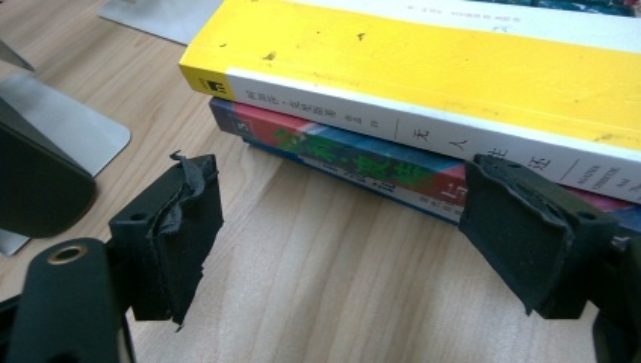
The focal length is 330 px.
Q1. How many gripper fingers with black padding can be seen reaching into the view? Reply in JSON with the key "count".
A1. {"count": 2}

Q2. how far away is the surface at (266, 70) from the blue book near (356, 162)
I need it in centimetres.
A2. 4.4 centimeters.

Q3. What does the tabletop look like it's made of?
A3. It looks like light-coloured wood or a wood-grain laminate.

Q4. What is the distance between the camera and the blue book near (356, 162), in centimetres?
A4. 11.6 centimeters.

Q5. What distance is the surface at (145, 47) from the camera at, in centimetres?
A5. 23.4 centimeters.

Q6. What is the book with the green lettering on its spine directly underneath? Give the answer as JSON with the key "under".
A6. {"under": "the yellow and white book"}

